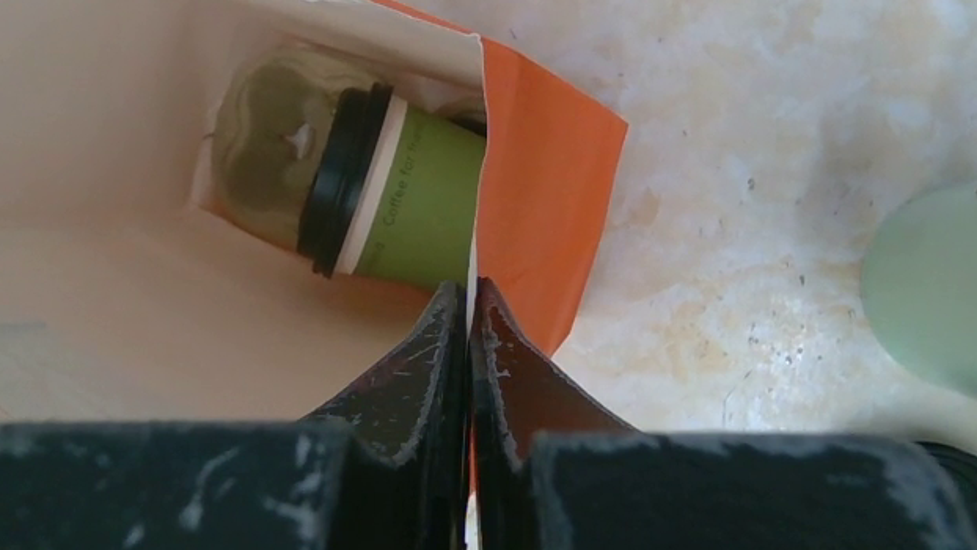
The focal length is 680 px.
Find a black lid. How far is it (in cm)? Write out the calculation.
Pixel: (360, 112)
Endpoints: (312, 261), (367, 92)
Size in pixels = √((367 - 312)² + (261 - 92)²) = 178 px
Real size ≈ 7.6 cm
Distance = focal length · real size / size in pixels = 680 · 7.6 / 178 = 29.0 cm
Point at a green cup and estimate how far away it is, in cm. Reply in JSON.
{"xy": [960, 302], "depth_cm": 25.4}
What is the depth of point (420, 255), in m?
0.289
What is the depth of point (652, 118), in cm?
37.8
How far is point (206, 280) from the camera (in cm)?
28.7
